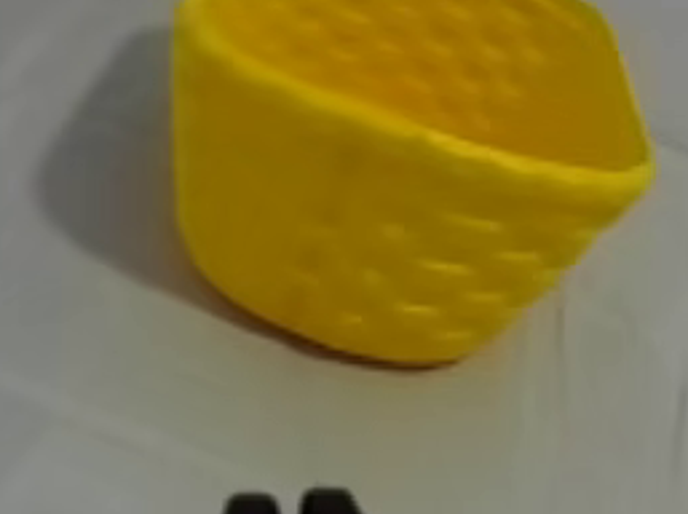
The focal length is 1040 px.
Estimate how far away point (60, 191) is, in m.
0.472
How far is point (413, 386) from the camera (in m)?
0.439
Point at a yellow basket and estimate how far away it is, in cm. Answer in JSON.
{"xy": [416, 148], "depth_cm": 34.7}
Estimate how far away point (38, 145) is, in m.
0.493
